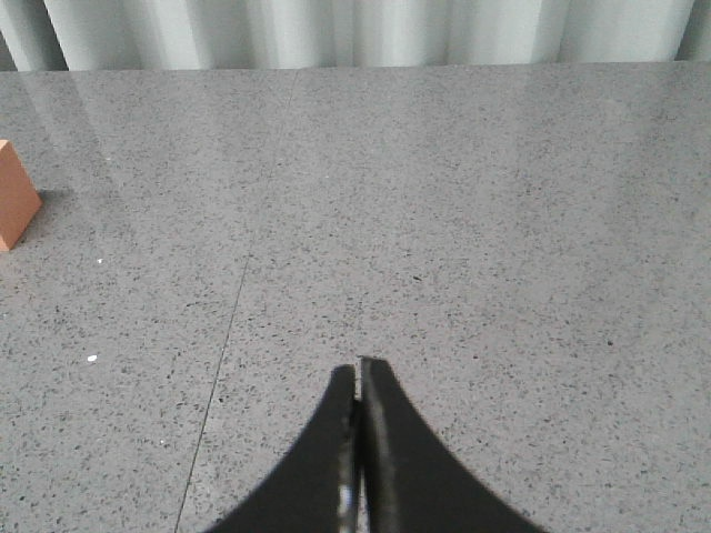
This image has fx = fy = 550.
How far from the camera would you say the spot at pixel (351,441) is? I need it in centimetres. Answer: 8.3 cm
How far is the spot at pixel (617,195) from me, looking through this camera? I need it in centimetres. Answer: 44.6 cm
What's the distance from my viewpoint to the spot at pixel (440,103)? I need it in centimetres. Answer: 57.0 cm
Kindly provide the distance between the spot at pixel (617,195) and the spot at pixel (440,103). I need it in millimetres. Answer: 206 mm
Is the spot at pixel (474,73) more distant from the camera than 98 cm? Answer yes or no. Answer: no
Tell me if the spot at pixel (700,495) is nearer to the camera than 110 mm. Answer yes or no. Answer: no
